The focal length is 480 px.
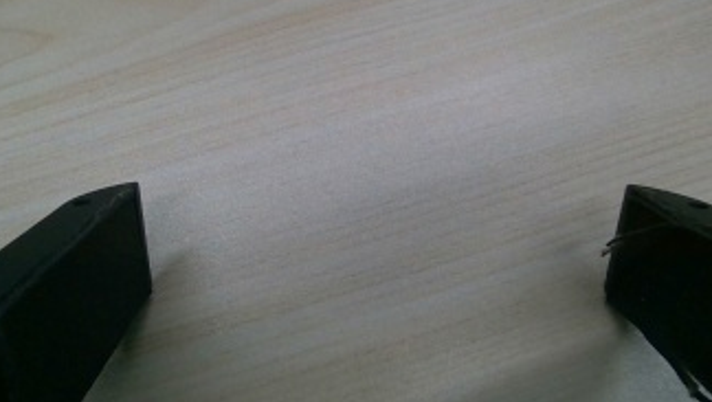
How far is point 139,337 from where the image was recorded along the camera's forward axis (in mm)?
96

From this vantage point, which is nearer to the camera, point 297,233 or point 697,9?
point 297,233

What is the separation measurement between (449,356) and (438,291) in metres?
0.01

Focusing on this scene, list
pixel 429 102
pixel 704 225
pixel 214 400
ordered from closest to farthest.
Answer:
pixel 704 225 < pixel 214 400 < pixel 429 102

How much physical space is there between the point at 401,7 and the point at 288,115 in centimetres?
4.6

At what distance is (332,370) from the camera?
9.5cm

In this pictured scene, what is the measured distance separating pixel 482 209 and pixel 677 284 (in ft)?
0.13

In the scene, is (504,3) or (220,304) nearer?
(220,304)

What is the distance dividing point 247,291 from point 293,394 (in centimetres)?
2.2

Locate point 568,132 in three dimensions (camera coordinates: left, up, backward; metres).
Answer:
(-0.051, 0.016, -0.116)

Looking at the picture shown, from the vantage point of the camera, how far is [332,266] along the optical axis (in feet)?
0.34

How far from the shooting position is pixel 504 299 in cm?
10.0

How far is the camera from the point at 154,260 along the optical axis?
0.10 metres

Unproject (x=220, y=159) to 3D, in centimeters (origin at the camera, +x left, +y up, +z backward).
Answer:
(3.2, 1.0, -11.1)

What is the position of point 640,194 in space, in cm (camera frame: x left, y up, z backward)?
(-4.8, 0.1, -8.2)

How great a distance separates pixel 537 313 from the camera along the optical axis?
10.0cm

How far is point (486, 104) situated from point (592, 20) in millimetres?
42

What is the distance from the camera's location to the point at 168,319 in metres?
0.10

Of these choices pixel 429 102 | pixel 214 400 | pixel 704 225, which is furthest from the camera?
pixel 429 102

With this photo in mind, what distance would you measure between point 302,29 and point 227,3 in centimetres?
2.4

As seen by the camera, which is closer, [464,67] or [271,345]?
[271,345]

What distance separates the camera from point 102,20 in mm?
126

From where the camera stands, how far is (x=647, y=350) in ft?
0.32
